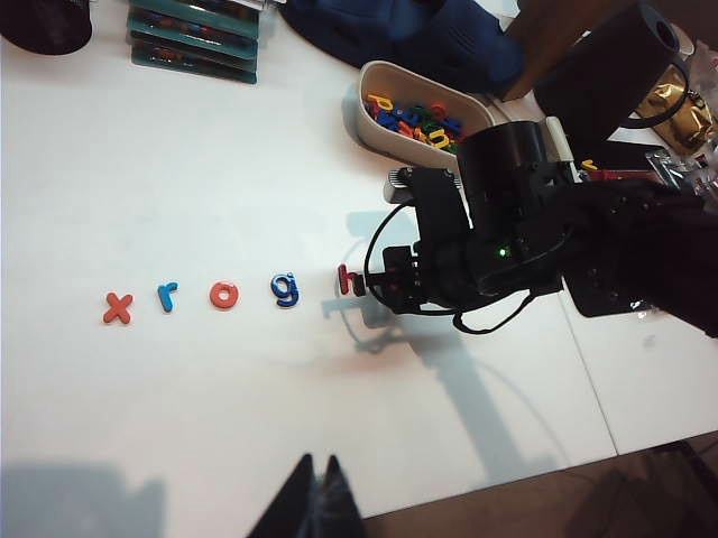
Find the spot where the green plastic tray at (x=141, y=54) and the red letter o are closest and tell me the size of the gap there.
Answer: 25.0cm
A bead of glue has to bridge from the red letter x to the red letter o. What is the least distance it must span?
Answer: 6.3cm
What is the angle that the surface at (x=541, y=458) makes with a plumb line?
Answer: 90 degrees
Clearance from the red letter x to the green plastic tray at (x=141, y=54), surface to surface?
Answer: 26.4cm
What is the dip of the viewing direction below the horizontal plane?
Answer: 55 degrees
